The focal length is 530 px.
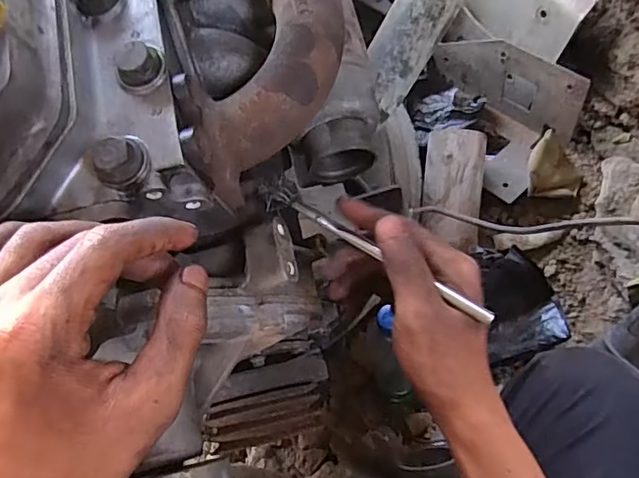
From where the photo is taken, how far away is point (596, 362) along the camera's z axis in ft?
1.54

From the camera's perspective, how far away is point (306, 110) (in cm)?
31.9

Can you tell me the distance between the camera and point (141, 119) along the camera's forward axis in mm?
288

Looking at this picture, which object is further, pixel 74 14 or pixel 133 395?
pixel 74 14

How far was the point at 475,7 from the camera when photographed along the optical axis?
858 mm

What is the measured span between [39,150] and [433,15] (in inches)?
20.12

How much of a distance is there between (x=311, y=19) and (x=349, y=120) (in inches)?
3.35

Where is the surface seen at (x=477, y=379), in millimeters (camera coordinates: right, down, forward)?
(89, 79, 295)

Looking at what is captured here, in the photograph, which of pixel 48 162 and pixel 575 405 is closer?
pixel 48 162

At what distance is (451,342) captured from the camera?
28.5 centimetres

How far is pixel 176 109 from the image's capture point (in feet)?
0.95

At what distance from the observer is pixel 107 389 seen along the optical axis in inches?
7.71

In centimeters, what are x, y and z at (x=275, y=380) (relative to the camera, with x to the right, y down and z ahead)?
(-4.5, 14.4, 53.7)

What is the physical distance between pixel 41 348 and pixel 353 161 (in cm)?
28.0

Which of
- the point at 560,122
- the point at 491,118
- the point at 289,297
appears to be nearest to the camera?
the point at 289,297

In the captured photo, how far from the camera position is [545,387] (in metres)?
0.48

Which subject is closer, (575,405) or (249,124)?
(249,124)

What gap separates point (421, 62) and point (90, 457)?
601 mm

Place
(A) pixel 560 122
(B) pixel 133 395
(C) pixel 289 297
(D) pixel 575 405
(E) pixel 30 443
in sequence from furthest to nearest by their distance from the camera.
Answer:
(A) pixel 560 122, (D) pixel 575 405, (C) pixel 289 297, (B) pixel 133 395, (E) pixel 30 443

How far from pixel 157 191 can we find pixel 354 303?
14.1 cm

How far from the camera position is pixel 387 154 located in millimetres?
733

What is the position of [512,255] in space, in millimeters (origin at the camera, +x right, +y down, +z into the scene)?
(247, 20, 671)

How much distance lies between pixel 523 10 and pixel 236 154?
658 millimetres
